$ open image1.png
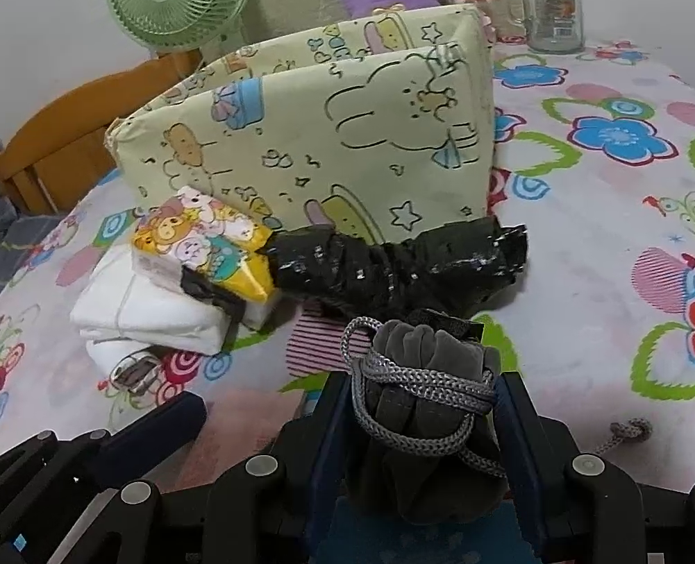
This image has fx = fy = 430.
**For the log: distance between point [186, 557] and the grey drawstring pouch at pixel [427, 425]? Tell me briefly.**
It comes to 6.5cm.

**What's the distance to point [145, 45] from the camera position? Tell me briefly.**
It's 47.9cm away.

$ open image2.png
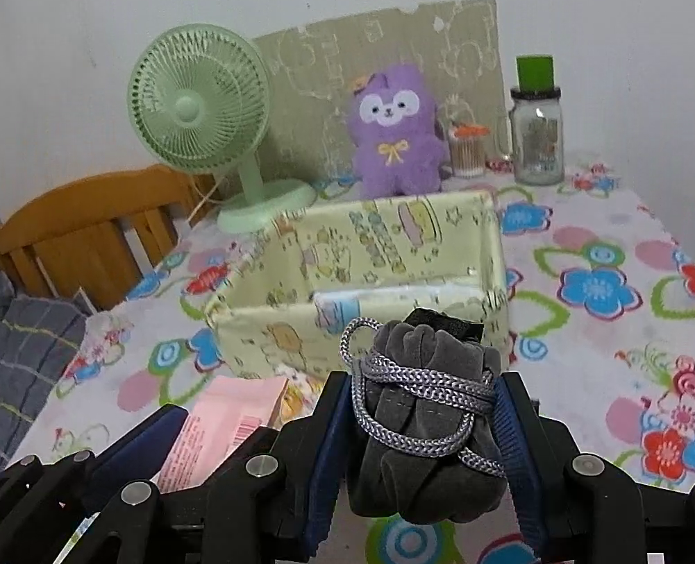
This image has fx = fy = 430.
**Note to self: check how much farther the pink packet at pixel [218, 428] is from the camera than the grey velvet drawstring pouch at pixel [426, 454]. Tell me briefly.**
Looks like 5.1cm.

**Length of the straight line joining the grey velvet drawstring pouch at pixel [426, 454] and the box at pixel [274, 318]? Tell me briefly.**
I'd say 17.7cm.

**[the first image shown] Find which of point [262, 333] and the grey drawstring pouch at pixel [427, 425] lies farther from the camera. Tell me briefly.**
Point [262, 333] is further away.

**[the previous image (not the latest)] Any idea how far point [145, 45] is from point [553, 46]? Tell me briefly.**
My estimate is 53.6cm.

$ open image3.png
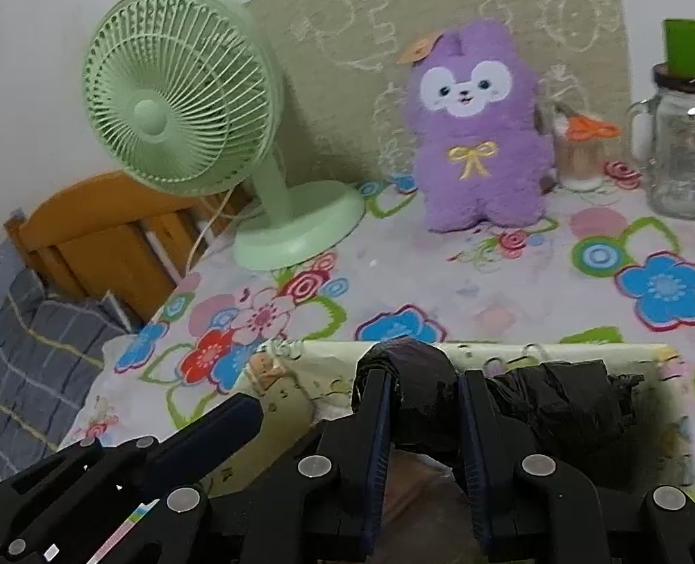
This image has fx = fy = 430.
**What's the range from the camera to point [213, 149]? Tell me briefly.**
Around 35.4cm.

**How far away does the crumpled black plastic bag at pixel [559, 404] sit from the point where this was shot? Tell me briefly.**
11.9cm.

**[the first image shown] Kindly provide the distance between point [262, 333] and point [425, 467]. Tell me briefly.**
My estimate is 11.8cm.

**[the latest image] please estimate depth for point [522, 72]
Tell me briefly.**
35.6cm, roughly.

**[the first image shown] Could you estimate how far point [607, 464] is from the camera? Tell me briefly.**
Depth: 6.7cm.

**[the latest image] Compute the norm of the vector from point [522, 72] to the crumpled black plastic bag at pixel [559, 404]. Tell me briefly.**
My estimate is 35.6cm.

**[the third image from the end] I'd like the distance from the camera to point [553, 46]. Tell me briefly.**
Its depth is about 41.4cm.

